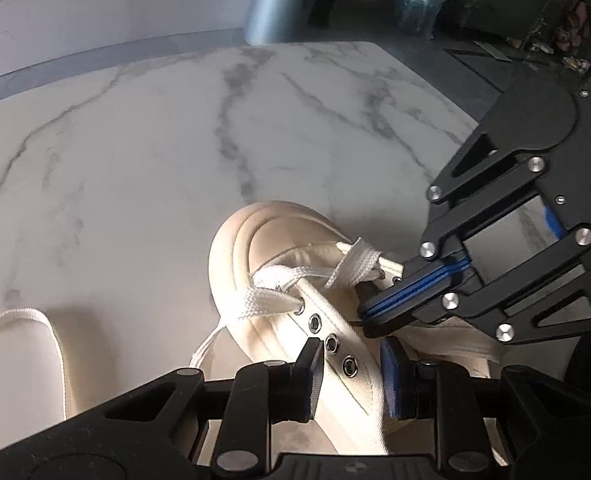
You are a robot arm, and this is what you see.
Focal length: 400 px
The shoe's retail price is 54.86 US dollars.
What's the distance from my viewpoint to the cream shoe @ (262, 239)? approx. 224 mm
Report the depth value at point (213, 165). approx. 342 mm
whether point (75, 366) is farther from the viewer than the marble table @ (135, 165)
Yes or no? no
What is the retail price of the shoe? 54.86 US dollars
Q: distance between point (502, 183) and the marble table @ (135, 165)? approx. 288 mm
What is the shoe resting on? The shoe is resting on a marble-patterned tabletop.
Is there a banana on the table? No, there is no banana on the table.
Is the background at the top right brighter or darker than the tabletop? The background at the top right is darker than the tabletop.
